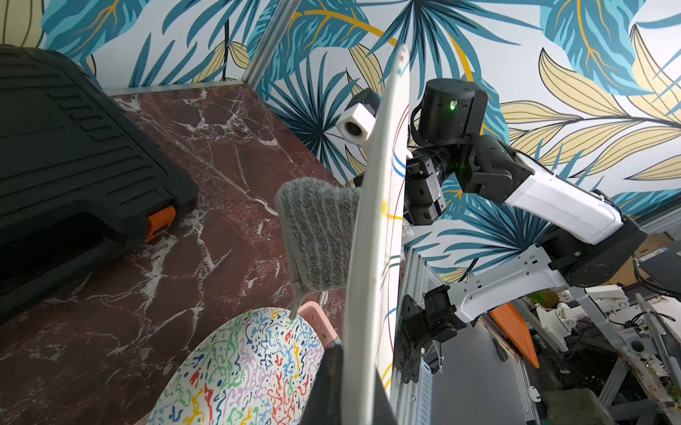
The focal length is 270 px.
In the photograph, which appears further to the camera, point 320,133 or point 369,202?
point 320,133

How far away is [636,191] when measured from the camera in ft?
2.072

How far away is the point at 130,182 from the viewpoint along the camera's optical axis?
342mm

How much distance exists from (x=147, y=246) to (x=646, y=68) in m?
0.982

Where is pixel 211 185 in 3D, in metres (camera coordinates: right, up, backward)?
(-0.248, 0.049, -0.518)

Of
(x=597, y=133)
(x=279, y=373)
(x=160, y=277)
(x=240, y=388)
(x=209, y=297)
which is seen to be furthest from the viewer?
(x=597, y=133)

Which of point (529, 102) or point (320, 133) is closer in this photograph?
point (529, 102)

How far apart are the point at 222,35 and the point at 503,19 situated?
655 mm

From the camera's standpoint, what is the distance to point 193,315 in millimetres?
380

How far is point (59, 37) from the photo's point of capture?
396mm

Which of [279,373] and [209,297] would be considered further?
[209,297]

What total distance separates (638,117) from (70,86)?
1.045 meters

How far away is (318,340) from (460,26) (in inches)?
27.67

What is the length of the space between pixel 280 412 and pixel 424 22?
78.3 cm

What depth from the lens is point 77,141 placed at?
0.330 meters

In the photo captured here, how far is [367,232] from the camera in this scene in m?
0.077

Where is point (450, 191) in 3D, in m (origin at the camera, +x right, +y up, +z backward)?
(0.329, 0.060, -0.791)

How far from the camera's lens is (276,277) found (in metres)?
0.503

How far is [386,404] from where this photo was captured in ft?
0.225

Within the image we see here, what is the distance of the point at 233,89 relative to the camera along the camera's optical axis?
0.746 meters

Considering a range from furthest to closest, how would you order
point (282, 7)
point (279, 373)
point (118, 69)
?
1. point (282, 7)
2. point (118, 69)
3. point (279, 373)

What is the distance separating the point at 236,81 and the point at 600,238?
0.922 m

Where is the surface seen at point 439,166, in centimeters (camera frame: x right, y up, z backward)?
(12.3, 5.4, -33.0)
